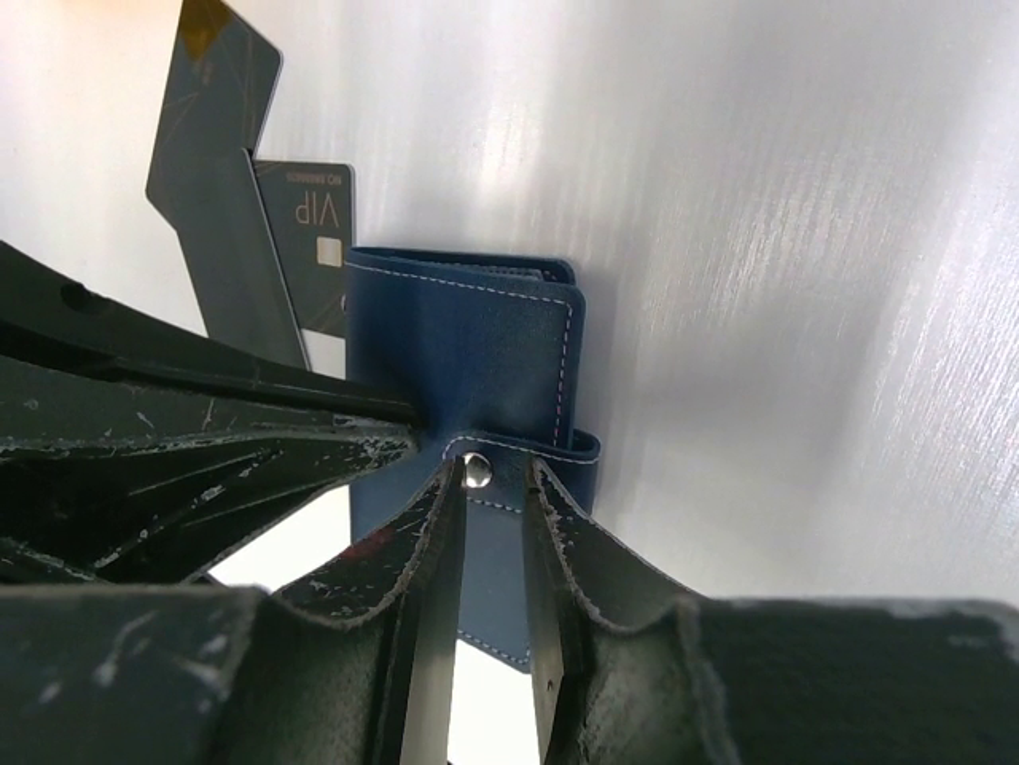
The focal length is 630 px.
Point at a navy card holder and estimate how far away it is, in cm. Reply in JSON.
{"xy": [475, 335], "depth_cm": 15.6}
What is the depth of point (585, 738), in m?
0.065
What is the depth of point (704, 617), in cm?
3.4
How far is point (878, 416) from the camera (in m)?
0.122
